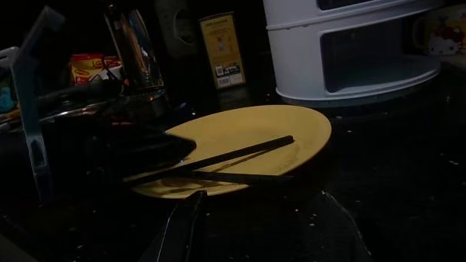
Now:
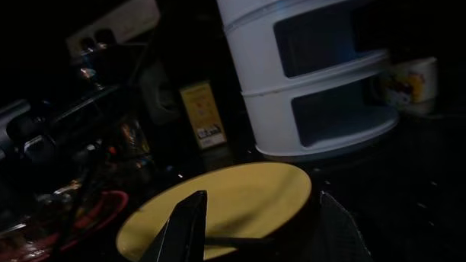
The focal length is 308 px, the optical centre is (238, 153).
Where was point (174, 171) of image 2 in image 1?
[188, 108]
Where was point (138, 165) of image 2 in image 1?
[151, 98]
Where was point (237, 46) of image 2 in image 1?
out of view
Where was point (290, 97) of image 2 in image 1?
[320, 33]
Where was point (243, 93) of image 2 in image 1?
[268, 27]
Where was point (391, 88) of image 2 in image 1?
[437, 34]
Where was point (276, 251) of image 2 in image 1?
[285, 195]
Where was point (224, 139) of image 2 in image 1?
[242, 80]
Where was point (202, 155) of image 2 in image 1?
[218, 95]
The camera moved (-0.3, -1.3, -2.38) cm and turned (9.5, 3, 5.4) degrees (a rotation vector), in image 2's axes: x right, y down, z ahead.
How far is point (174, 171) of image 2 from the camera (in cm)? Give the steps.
In image 1: (188, 108)
Lens distortion: small
Without the rotation = (188, 108) rotated by (-9.5, -3, -5.4) degrees = (170, 165)
Shift in y = 165 - 171 = -6 px, too small to triangulate
Depth by eye ≈ 59.1 cm
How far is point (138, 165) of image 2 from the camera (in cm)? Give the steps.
In image 1: (151, 98)
Lens distortion: small
Without the rotation = (151, 98) rotated by (-9.5, -3, -5.4) degrees = (132, 158)
Shift in y = 158 - 165 = -7 px, too small to triangulate
Depth by eye ≈ 57.7 cm
